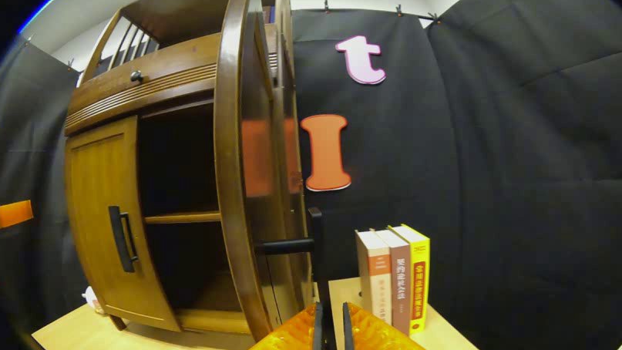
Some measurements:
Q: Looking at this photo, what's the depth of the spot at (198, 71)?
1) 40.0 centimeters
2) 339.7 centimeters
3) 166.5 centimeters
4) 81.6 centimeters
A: 1
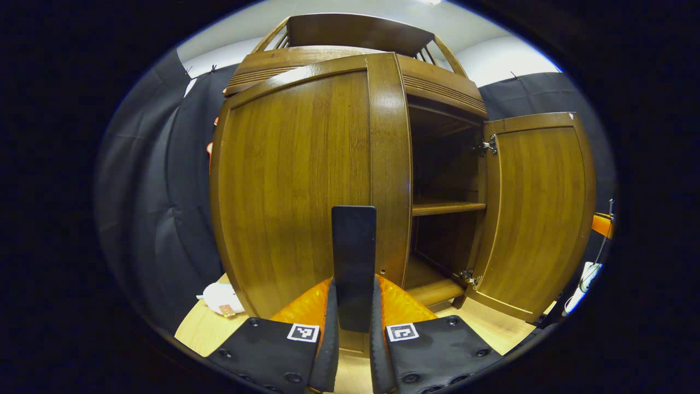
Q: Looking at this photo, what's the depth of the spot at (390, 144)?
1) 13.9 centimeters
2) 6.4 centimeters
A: 1
